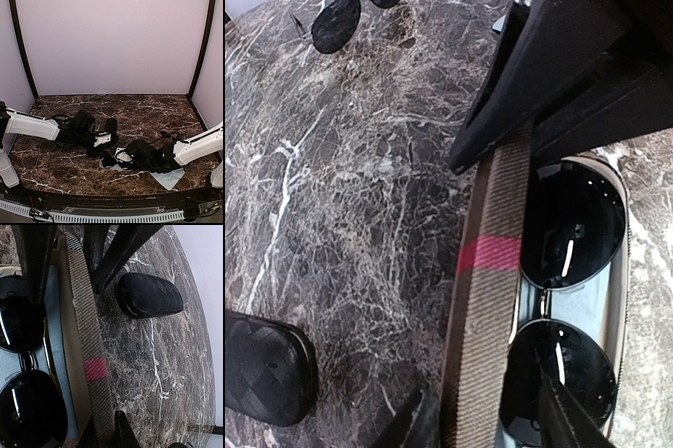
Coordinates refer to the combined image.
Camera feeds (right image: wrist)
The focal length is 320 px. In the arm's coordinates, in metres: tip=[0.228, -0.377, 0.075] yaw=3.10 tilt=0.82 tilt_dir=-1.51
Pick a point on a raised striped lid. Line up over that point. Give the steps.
Raised striped lid: at (488, 280)
Spot straight below the gripper: (490, 395)
Error right in the picture ≈ 0.003 m
Error up in the picture ≈ 0.033 m
Picture right, in the arm's axes = (cos(yaw), sin(yaw)) = (cos(3.10), sin(3.10)) = (-0.999, 0.042)
Picture up, in the arm's axes = (-sin(yaw), cos(yaw)) = (-0.042, -0.999)
Move = error right * picture right + error up * picture up = 0.003 * (-0.999, 0.042) + 0.033 * (-0.042, -0.999) = (-0.004, -0.033) m
Goal = tip + move = (0.228, -0.377) + (-0.004, -0.033) = (0.224, -0.410) m
Distance to move = sqrt((-0.004)^2 + (-0.033)^2) = 0.033 m
Lined up before the move (within 0.02 m)? 0.033 >= 0.02, so no
